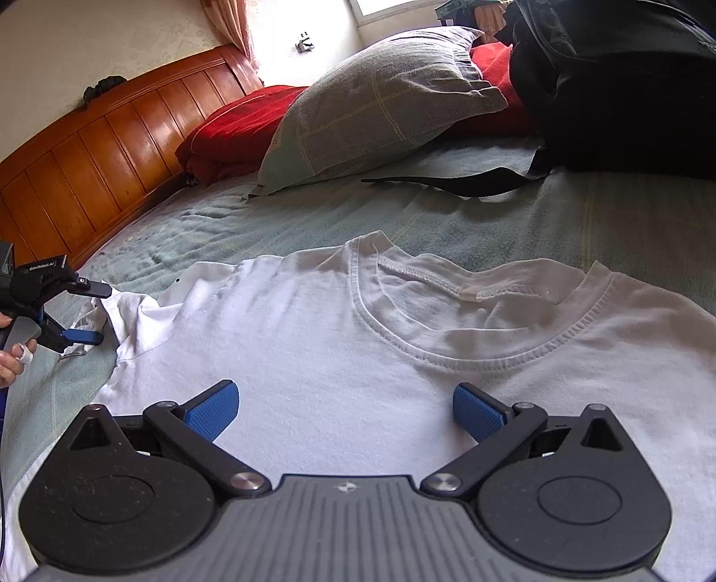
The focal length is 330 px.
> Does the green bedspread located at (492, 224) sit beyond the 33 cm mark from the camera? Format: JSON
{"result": false}
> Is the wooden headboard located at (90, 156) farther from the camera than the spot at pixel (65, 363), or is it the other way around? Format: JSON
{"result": "wooden headboard located at (90, 156)"}
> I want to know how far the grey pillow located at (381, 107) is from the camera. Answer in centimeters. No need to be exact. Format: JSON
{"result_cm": 39}
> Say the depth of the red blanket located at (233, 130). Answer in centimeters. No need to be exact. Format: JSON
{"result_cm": 78}
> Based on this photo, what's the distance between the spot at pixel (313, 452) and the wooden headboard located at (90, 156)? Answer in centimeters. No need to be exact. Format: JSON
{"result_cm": 132}
